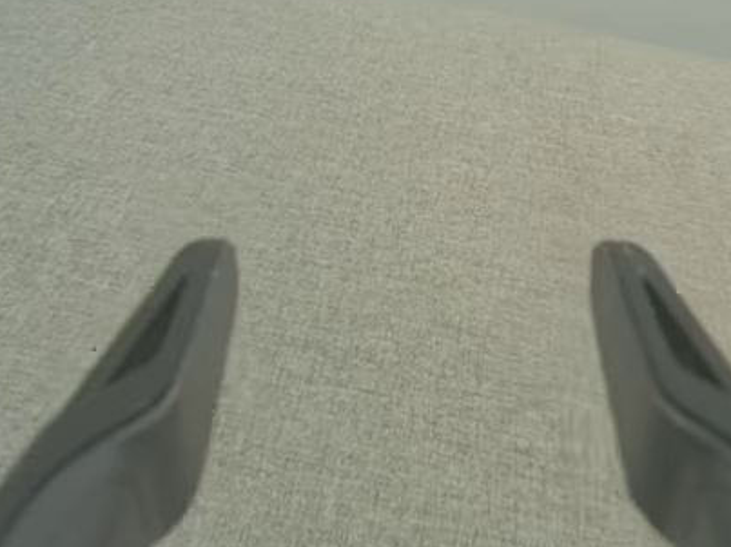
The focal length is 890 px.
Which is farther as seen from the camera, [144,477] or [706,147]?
[706,147]

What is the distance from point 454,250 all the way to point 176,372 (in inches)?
7.22

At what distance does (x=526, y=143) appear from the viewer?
1.048 ft

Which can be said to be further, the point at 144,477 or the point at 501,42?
the point at 501,42

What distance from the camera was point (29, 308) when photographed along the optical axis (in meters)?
0.23

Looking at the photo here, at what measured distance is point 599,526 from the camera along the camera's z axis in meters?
0.20

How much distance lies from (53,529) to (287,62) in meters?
0.29

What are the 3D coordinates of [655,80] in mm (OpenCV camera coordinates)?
(129, -86, 384)

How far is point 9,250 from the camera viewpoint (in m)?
0.25

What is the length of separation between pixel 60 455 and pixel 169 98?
250 millimetres

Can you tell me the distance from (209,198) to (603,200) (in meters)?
0.13

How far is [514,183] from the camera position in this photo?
0.30m

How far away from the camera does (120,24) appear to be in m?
0.35

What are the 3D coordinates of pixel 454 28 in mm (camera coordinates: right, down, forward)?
(41, -113, 397)

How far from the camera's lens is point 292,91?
328mm

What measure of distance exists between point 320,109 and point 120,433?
249 millimetres

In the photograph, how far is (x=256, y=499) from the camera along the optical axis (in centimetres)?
19.9

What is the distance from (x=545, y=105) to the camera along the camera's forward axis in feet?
1.13

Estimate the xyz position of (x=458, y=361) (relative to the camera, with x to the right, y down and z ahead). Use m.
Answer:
(0.025, 0.023, 0.234)

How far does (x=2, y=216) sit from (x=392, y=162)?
0.12m
